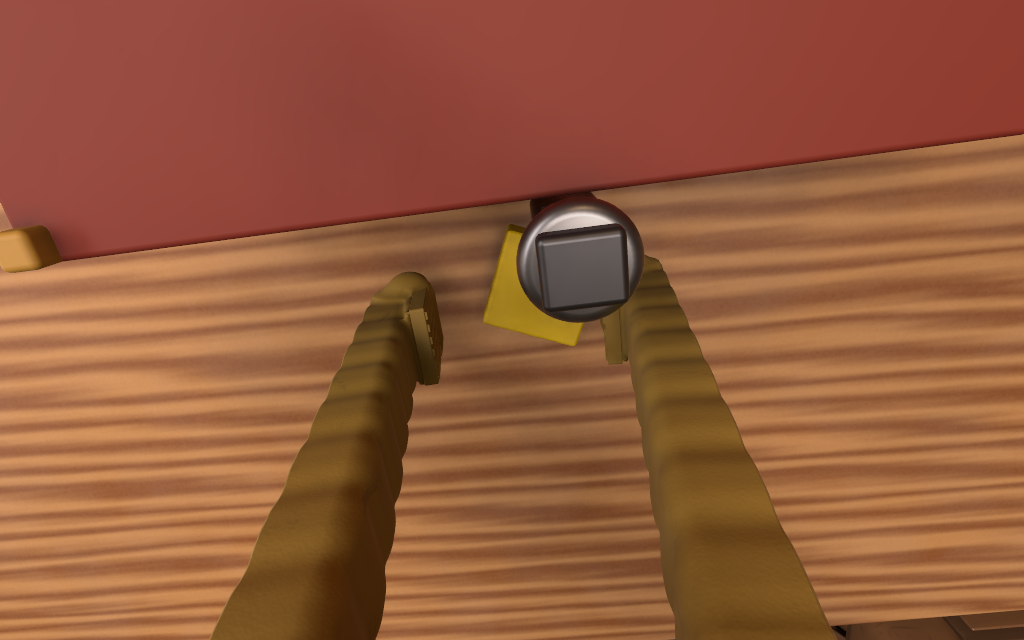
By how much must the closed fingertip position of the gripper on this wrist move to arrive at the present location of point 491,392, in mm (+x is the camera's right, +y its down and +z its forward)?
(-14, 48, 67)

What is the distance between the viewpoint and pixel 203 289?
280mm

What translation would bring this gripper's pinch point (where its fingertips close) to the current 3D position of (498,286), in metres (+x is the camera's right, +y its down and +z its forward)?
(-0.009, -0.010, 0.025)

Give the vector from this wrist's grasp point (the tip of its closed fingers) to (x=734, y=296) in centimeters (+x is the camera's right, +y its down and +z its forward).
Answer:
(11.5, -0.6, 4.5)

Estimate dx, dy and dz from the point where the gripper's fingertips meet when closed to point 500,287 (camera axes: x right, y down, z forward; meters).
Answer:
(-0.008, -0.010, 0.025)

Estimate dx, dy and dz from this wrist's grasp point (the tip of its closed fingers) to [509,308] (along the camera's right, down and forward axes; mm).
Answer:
(-4, 0, 29)

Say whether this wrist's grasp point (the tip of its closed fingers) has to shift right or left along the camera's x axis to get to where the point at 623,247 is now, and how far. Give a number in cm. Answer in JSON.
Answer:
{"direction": "right", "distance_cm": 2.1}

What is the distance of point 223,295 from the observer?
0.921 ft

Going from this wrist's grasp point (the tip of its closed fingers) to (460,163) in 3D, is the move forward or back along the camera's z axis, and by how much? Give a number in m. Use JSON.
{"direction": "back", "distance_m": 0.109}

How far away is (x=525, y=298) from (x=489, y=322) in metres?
0.022

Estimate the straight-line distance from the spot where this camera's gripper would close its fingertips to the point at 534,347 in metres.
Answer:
0.061

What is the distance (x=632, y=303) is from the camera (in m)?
0.182

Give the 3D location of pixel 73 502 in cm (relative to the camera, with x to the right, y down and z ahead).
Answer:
(-27.7, 11.5, 33.2)

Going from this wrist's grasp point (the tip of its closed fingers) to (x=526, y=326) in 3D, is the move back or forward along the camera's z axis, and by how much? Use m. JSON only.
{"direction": "forward", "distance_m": 0.033}

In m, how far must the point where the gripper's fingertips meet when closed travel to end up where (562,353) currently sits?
0.068

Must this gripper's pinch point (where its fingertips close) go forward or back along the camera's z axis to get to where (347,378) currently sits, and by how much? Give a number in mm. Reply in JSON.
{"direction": "back", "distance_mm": 81}

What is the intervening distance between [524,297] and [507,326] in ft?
0.058

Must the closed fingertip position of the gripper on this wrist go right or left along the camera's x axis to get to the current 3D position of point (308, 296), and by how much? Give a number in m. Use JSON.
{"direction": "left", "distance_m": 0.111}

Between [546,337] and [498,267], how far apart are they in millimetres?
44

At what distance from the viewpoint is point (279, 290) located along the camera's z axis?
279 mm
